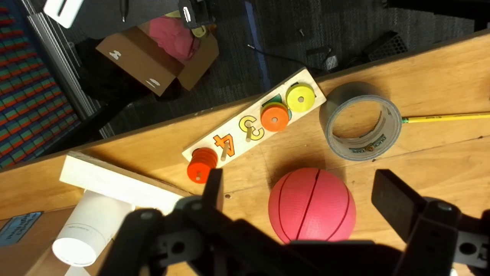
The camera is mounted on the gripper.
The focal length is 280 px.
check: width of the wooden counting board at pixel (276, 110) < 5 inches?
Yep.
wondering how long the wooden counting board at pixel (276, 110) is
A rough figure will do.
Approx. 7 inches.
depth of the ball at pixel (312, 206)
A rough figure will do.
Approx. 14 inches.
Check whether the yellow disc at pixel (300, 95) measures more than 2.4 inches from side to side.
Nope.
